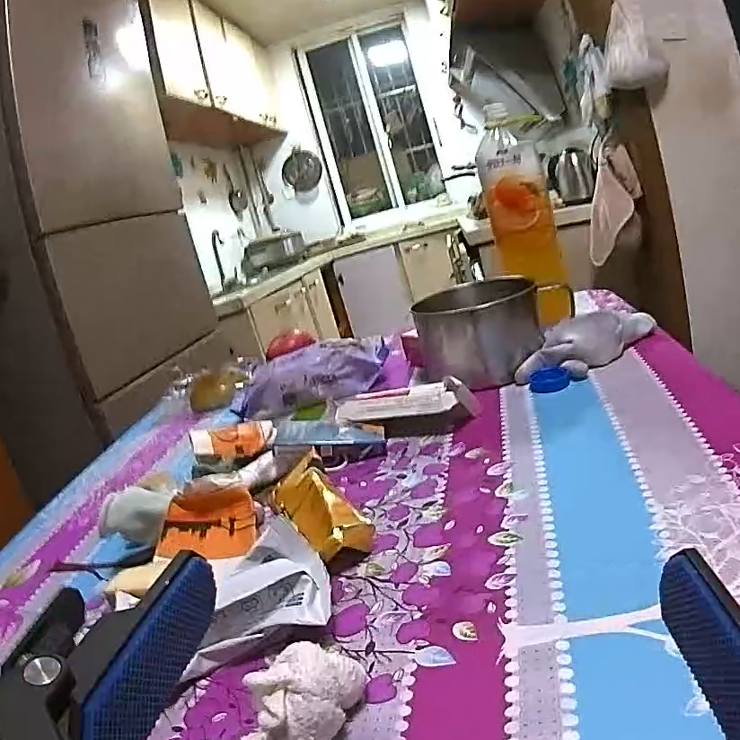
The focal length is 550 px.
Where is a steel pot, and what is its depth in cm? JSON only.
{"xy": [475, 328], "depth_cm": 54.9}
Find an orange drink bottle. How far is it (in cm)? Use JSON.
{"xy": [515, 207], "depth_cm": 66.9}
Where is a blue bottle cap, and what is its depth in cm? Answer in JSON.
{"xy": [551, 379], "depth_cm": 52.9}
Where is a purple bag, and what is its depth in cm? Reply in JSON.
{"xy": [318, 368], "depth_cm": 64.7}
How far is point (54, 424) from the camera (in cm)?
97.1
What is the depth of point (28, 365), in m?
0.931
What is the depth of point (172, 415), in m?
0.804
